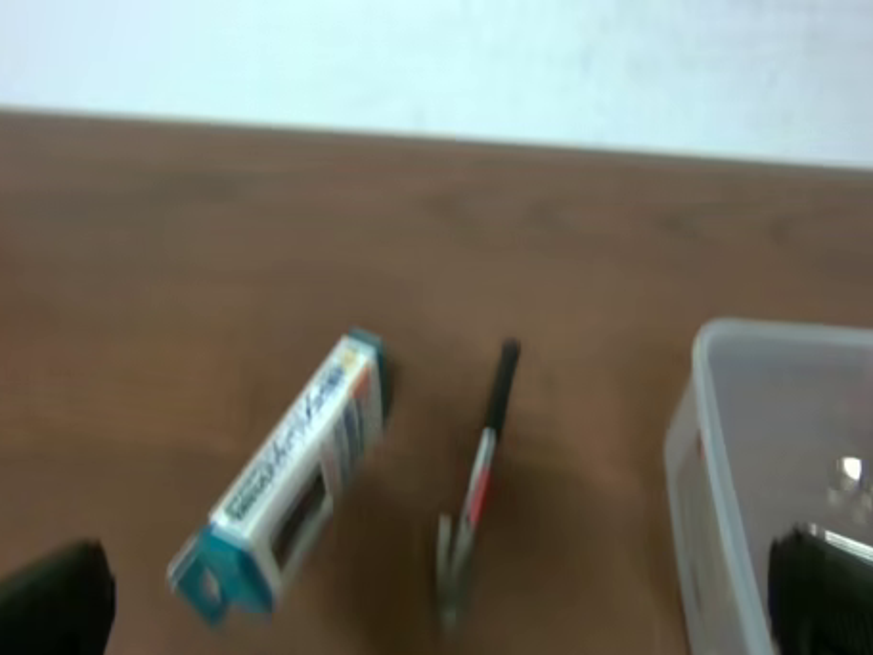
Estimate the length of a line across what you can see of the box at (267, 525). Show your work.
Physical size ≈ 15.0 cm
Edges: (201, 613), (384, 370)
Size in pixels = sqrt((384 - 201)^2 + (613 - 370)^2) = 304 px
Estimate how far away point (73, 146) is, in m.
0.575
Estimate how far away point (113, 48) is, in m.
0.555
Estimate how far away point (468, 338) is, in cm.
44.2
